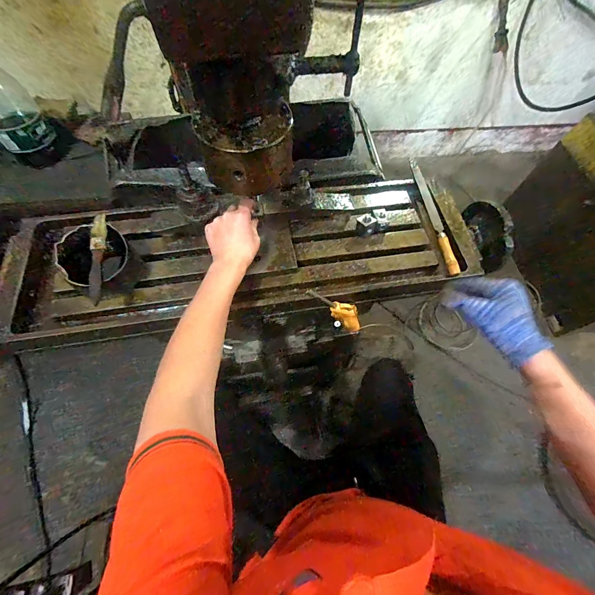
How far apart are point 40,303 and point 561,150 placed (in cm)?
210.8

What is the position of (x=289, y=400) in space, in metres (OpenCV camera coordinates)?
(-0.017, 0.220, 0.654)

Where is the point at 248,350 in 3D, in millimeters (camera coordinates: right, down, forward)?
(-102, 111, 647)

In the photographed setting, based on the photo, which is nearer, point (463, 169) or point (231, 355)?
point (231, 355)

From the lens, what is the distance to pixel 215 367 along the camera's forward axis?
0.348 metres

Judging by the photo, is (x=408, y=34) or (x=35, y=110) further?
(x=408, y=34)

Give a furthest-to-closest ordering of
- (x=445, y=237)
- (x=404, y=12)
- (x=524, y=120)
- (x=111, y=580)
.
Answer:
1. (x=524, y=120)
2. (x=404, y=12)
3. (x=445, y=237)
4. (x=111, y=580)

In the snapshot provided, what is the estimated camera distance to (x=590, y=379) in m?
1.717

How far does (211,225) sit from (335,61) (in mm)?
263

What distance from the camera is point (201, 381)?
12.47 inches

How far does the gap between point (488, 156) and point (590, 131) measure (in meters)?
0.844

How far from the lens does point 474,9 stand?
130.2cm

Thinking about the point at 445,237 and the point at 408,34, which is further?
the point at 408,34

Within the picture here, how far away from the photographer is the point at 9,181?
1295 mm

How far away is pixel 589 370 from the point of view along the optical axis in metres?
1.690

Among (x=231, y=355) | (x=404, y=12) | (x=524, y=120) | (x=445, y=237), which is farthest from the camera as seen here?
(x=524, y=120)

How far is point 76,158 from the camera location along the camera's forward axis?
1.274 m

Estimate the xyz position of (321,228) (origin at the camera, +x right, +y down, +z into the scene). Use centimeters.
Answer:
(4.4, -12.8, 56.9)

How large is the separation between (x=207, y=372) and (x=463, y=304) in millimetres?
315

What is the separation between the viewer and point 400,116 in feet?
5.808

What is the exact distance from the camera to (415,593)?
0.570ft

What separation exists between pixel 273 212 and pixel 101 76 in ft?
4.755

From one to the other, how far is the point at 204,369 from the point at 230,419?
0.320 m
